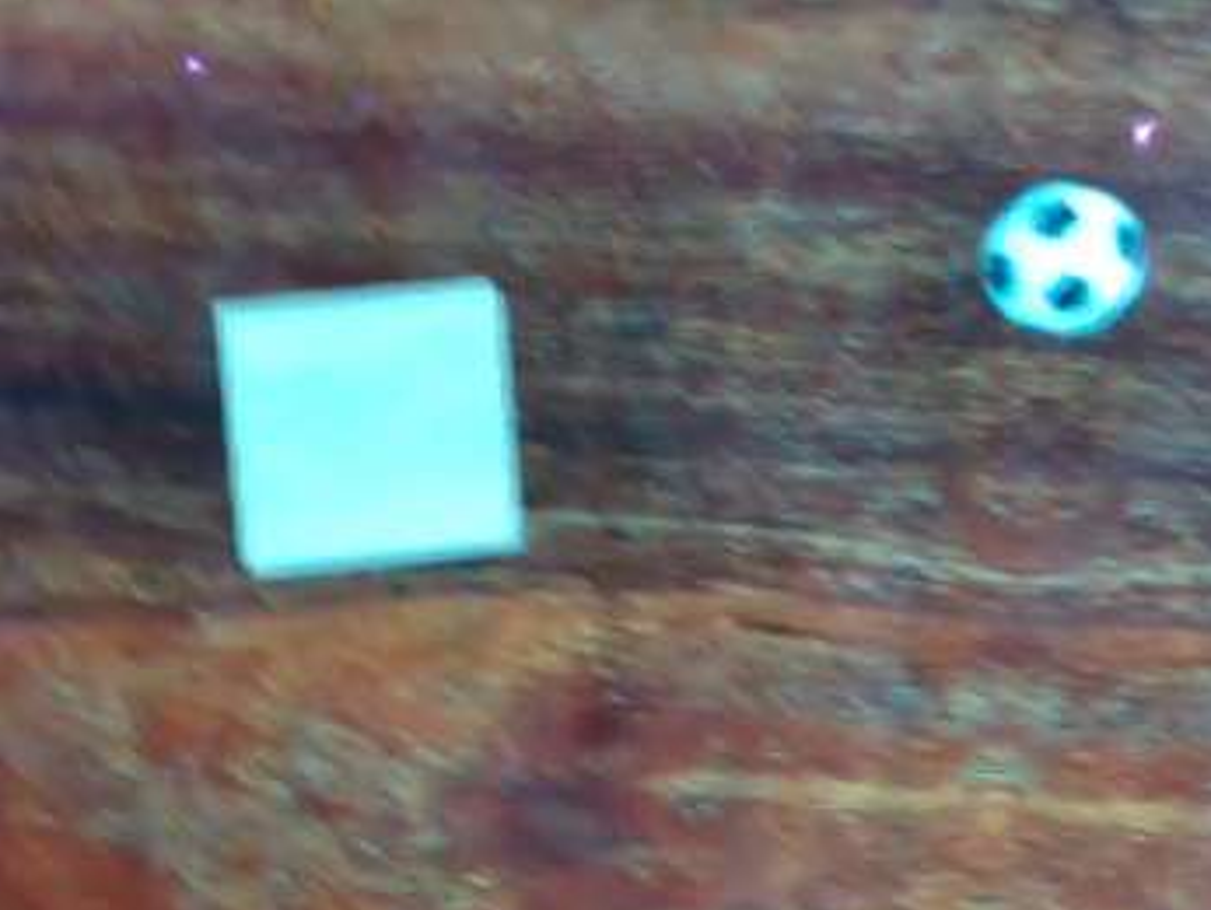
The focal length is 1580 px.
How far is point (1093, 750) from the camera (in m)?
0.427
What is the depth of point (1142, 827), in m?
0.430
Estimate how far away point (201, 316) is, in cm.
40.2
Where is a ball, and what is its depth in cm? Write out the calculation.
Position in the image: (1065, 243)
Edges: (1064, 183), (1064, 334)
Size in pixels = 334 - 183 = 151 px
True size ≈ 3.6 cm
Depth = focal length · true size / size in pixels = 1580 · 3.6 / 151 = 37.7 cm
